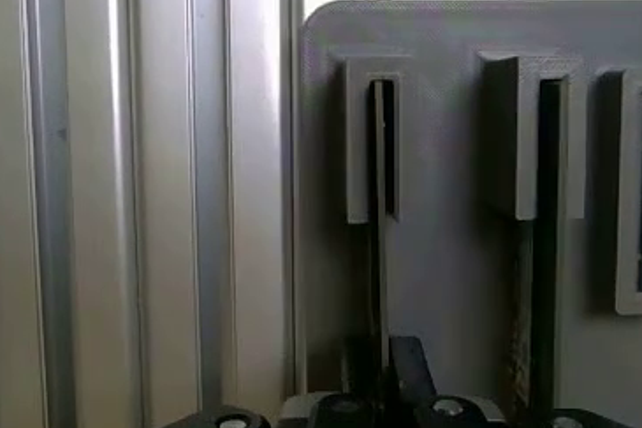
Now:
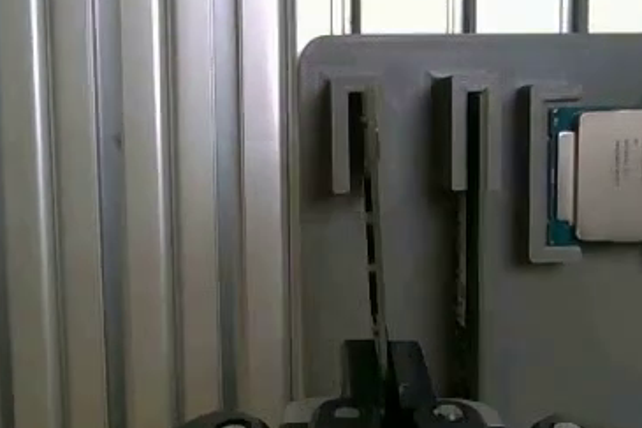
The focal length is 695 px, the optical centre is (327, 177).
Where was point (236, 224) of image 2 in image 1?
[219, 248]
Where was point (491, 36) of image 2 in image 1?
[569, 2]
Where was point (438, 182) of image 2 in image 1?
[493, 204]
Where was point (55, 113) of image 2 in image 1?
out of view
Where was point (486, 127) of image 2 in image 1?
[568, 130]
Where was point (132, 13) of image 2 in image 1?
out of view
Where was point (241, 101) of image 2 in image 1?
[227, 84]
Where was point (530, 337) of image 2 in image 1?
[605, 403]
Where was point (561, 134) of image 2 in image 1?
out of view
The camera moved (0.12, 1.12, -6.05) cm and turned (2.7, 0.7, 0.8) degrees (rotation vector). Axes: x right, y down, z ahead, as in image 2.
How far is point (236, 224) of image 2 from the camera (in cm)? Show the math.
Match in image 1: (219, 248)
Lens distortion: small
Corrected for the turn = (219, 248) rotated by (-2.7, -0.7, -0.8) degrees = (211, 283)
Disparity in y = 283 − 224 = 59 px
Pixels from centre = 283 − 177 = 106 px
Depth = (focal length × move down − pixels from centre × move ahead) ÷ disparity = (695 × 1.12 − 106 × (-6.05)) ÷ 59 = (778.4 − (-641.3)) ÷ 59 = 1419.7 ÷ 59 = 24.1 cm
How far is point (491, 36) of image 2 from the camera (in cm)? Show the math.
Match in image 1: (569, 2)
Lens distortion: small
Corrected for the turn = (569, 2) rotated by (-2.7, -0.7, -0.8) degrees = (555, 34)
Disparity in x = 555 − 491 = 64 px
Pixels from centre = 555 − 327 = 228 px
Depth = (focal length × move right − pixels from centre × move ahead) ÷ disparity = (695 × 0.12 − 228 × (-6.05)) ÷ 64 = (83.4 − (-1379.4)) ÷ 64 = 1462.8 ÷ 64 = 22.9 cm
